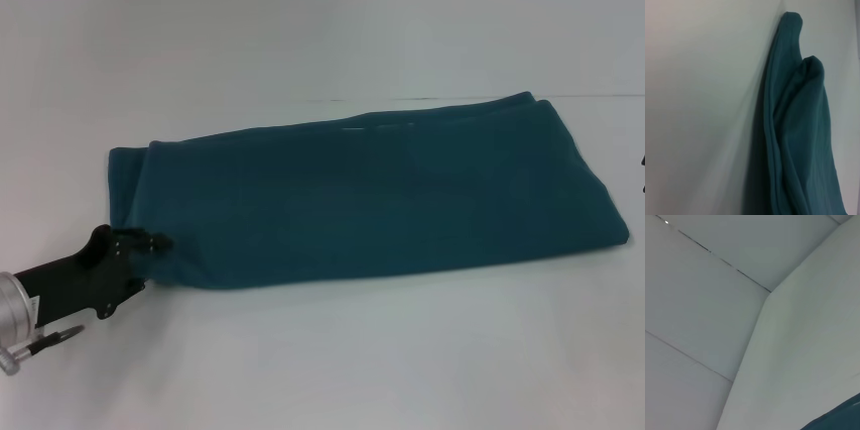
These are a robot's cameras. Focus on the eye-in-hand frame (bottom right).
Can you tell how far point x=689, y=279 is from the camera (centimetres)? 130
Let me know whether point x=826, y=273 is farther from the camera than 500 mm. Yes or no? yes
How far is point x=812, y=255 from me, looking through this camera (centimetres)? 121
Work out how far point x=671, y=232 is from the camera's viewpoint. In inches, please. 53
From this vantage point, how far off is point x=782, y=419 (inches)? 29
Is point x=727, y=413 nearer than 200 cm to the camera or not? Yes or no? yes
